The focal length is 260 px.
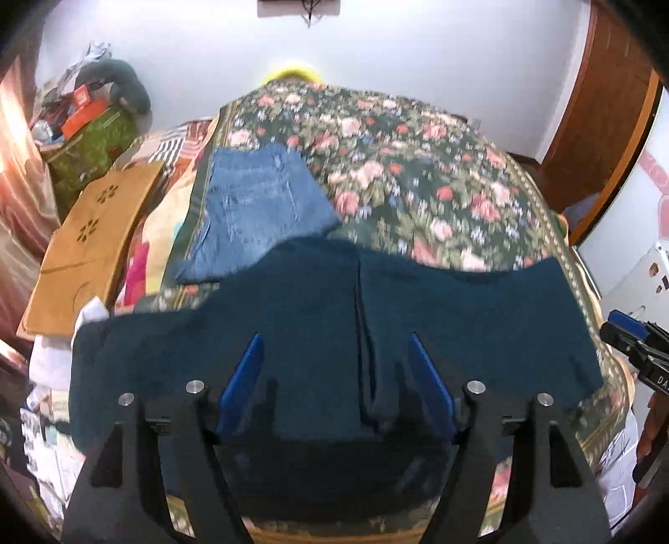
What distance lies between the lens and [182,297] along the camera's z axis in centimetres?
29.5

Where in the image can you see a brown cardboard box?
[92,242]

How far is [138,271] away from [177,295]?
83mm

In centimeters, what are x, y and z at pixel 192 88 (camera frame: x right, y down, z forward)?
(-80.5, -101.9, 100.2)

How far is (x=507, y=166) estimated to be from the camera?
44.9 centimetres

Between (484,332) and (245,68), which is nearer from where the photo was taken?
(484,332)

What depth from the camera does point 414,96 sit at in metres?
1.266

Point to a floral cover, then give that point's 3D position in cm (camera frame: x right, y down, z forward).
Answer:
(418,167), at (13.7, -16.7, 38.2)

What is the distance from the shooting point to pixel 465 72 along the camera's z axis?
1098 mm

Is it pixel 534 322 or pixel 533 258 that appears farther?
pixel 533 258

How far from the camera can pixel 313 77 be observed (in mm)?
1113

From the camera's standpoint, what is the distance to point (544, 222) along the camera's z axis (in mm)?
376

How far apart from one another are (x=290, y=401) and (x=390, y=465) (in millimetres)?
84

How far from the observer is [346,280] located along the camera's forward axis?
0.769ft

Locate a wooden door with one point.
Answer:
(593, 125)

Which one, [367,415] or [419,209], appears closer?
[367,415]

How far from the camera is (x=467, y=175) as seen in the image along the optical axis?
0.382m

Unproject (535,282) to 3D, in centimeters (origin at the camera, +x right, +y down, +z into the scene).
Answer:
(23.8, 1.6, 23.6)

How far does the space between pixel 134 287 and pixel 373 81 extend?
4.944 feet

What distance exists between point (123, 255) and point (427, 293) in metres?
0.532
